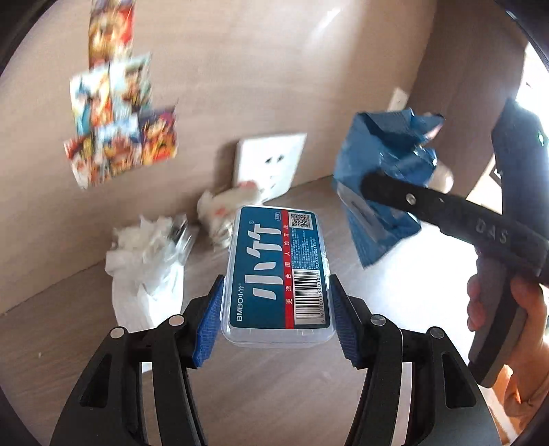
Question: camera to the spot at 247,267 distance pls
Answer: I'd say 10.5 centimeters.

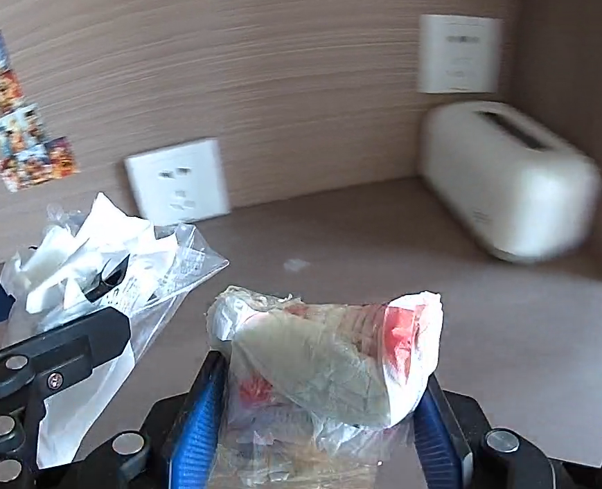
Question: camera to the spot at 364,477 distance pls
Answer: I'd say 9.9 centimeters.

